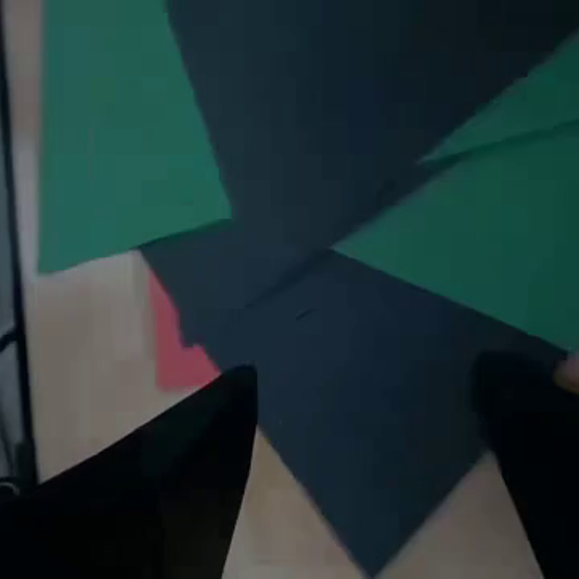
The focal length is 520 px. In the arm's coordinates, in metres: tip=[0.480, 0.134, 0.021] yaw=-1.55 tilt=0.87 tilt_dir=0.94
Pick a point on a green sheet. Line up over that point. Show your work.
Green sheet: pixel (131, 184)
Spot straight below the gripper: (418, 378)
Gap right in the image ≈ -0.131 m
Gap up in the image ≈ 0.075 m
Image right, in the arm's axes = (cos(yaw), sin(yaw)) = (cos(-1.55), sin(-1.55)) = (0.021, -1.000)
Image up, in the arm's axes = (-sin(yaw), cos(yaw)) = (1.000, 0.021)
Move = gap right * image right + gap up * image up = -0.131 * (0.021, -1.000) + 0.075 * (1.000, 0.021) = (0.072, 0.133) m
Goal = tip + move = (0.480, 0.134) + (0.072, 0.133) = (0.552, 0.267) m
Distance to move = sqrt(0.072^2 + 0.133^2) = 0.151 m
Lined up to begin with (within 0.02 m)? 0.151 >= 0.02, so no
